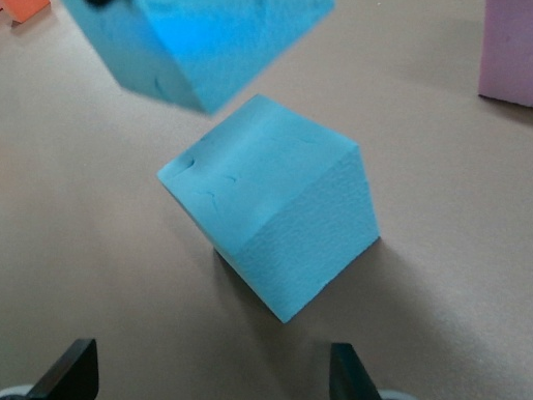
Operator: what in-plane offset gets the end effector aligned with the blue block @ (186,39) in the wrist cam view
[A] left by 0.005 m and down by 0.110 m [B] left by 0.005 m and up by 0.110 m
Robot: B
